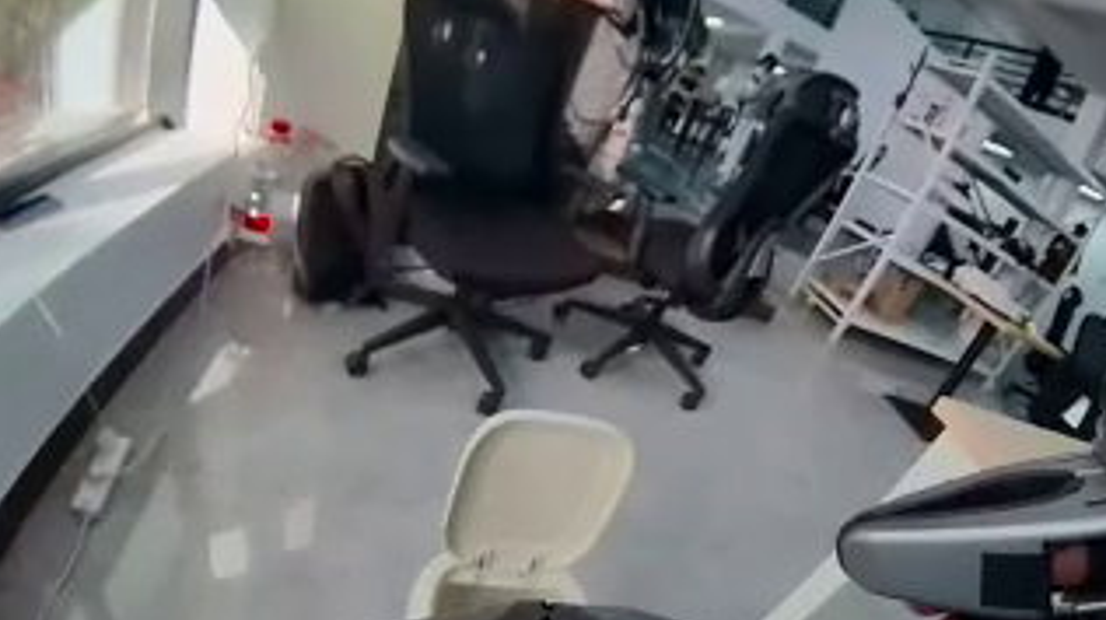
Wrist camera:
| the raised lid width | 7.5 inches |
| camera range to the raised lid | 23.0 inches |
